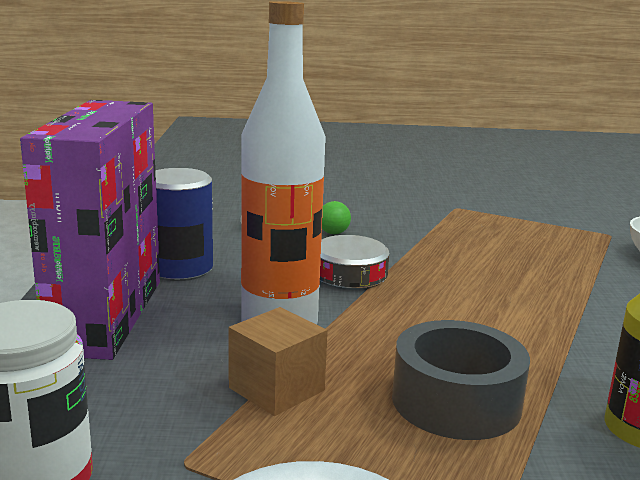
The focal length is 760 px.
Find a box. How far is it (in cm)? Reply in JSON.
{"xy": [94, 217], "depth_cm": 62.2}
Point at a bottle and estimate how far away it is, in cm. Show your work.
Pixel: (282, 181)
Endpoints: (242, 161), (323, 163)
Size in the image = √((323 - 242)² + (163 - 161)²) = 81 px
Real size ≈ 7.2 cm
Distance from the camera = focal length · real size / size in the image = 760 · 7.2 / 81 = 67.6 cm
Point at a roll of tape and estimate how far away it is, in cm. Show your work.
Pixel: (455, 393)
Endpoints: (394, 371), (525, 388)
Size in the image = √((525 - 394)² + (388 - 371)²) = 132 px
Real size ≈ 10.0 cm
Distance from the camera = focal length · real size / size in the image = 760 · 10.0 / 132 = 57.6 cm
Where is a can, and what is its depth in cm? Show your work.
Pixel: (184, 223)
Endpoints: (183, 168), (187, 280)
Size in the image = √((187 - 183)² + (280 - 168)²) = 112 px
Real size ≈ 12.3 cm
Distance from the camera = focal length · real size / size in the image = 760 · 12.3 / 112 = 83.5 cm
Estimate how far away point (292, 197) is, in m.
0.673
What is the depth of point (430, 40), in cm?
354.3
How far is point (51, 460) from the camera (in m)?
0.472
